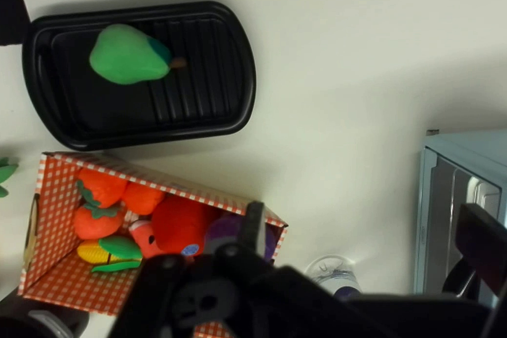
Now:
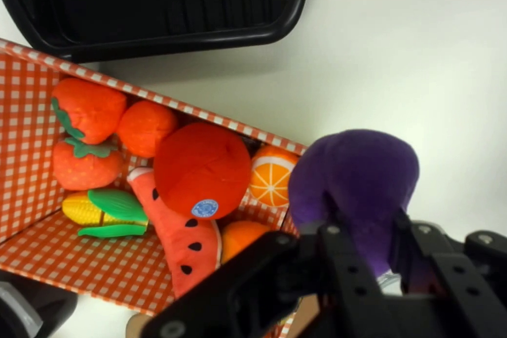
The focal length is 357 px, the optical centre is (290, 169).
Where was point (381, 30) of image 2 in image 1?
[304, 124]
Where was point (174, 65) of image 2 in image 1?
[161, 147]
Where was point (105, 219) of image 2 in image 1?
[111, 259]
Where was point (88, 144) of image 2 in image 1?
[101, 208]
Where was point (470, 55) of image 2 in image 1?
[361, 139]
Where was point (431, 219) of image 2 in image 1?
[343, 242]
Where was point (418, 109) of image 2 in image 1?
[331, 172]
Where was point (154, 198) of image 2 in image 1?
[150, 243]
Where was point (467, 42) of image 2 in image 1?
[358, 130]
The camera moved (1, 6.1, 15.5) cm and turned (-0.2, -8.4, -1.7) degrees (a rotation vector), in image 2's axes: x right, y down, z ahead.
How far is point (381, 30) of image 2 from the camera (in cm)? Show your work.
Same point in image 1: (304, 124)
Lens distortion: small
With the camera's turn undone = (304, 124) rotated by (0.2, 8.4, 1.7) degrees = (359, 123)
Parallax in y = 123 - 30 = 93 px
Pixels from centre = 123 - 169 = -46 px
Depth = (focal length × move down - pixels from centre × move ahead) / parallax = (357 × 6.1 - (-46) × 15.5) / 93 = (2177.7 - (-713)) / 93 = 2890.7 / 93 = 31.1 cm
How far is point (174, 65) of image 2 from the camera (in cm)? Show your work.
Same point in image 1: (161, 147)
Lens distortion: small
With the camera's turn undone = (161, 147) rotated by (0.2, 8.4, 1.7) degrees = (218, 144)
Parallax in y = 144 - 65 = 79 px
Pixels from centre = 144 - 169 = -25 px
Depth = (focal length × move down - pixels from centre × move ahead) / parallax = (357 × 6.1 - (-25) × 15.5) / 79 = (2177.7 - (-387.5)) / 79 = 2565.2 / 79 = 32.5 cm
